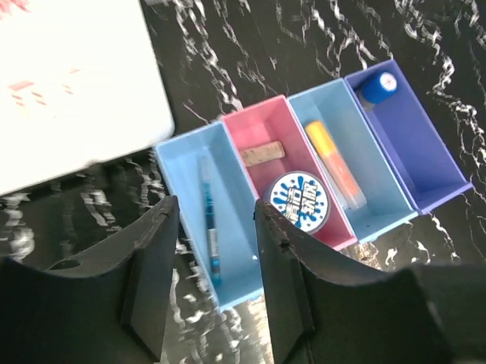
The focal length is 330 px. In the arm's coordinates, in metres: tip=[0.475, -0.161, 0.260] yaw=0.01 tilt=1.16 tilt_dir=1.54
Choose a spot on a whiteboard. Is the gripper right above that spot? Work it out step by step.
Whiteboard: pixel (33, 66)
Where the gripper would land: (195, 240)
Error right in the image ≈ -0.156 m
Error up in the image ≈ 0.143 m
Image right, in the arm's axes = (cos(yaw), sin(yaw)) = (cos(0.01), sin(0.01)) = (1.000, 0.010)
Image up, in the arm's axes = (-sin(yaw), cos(yaw)) = (-0.010, 1.000)
Move = error right · image right + error up · image up = -0.156 · (1.000, 0.010) + 0.143 · (-0.010, 1.000) = (-0.157, 0.141) m
New position = tip + move = (0.475, -0.161) + (-0.157, 0.141) = (0.318, -0.020) m
Distance to move = √((-0.157)² + 0.141²) = 0.211 m
Lined up (within 0.02 m)? 0.211 ≥ 0.02, so no
